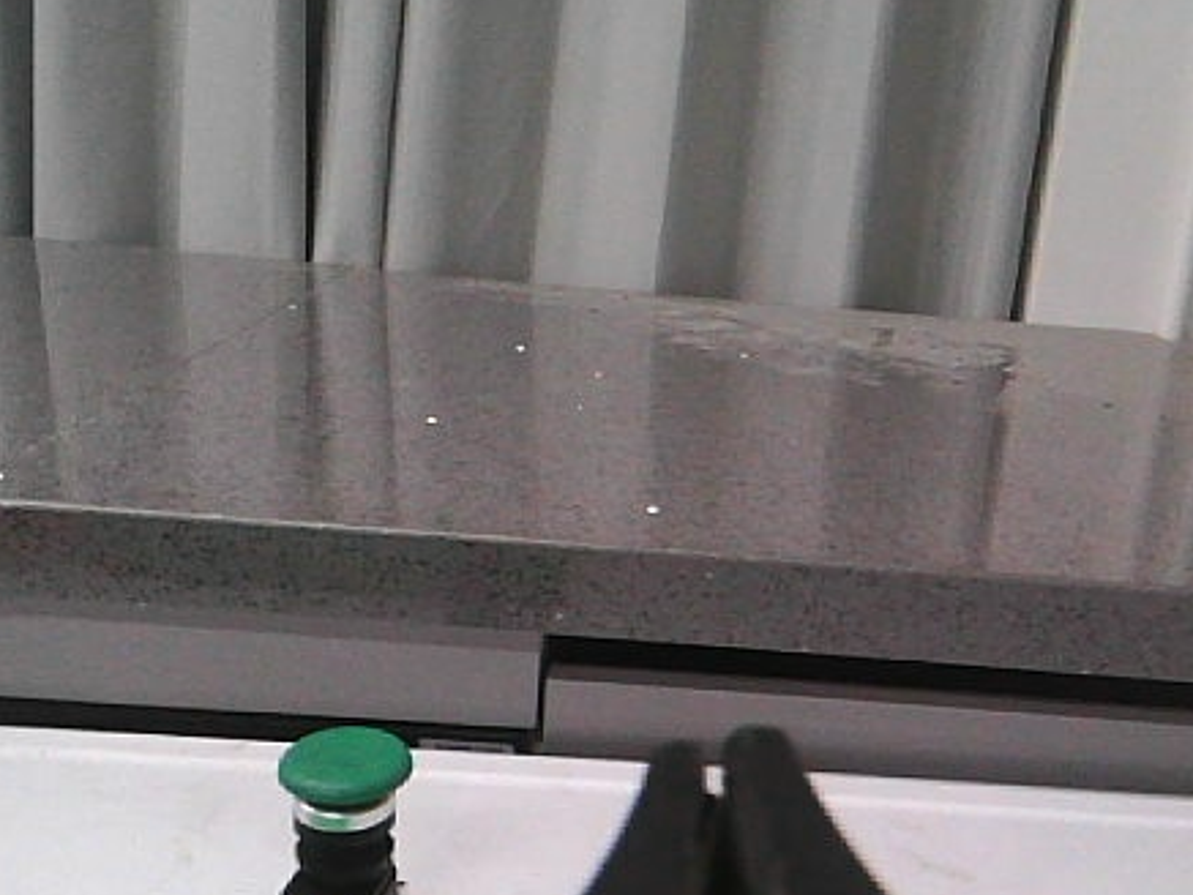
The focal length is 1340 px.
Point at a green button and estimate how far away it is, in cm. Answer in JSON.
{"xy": [337, 768], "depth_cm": 39.5}
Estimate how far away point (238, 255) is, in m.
1.114
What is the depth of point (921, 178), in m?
1.147
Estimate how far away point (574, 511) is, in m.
0.569
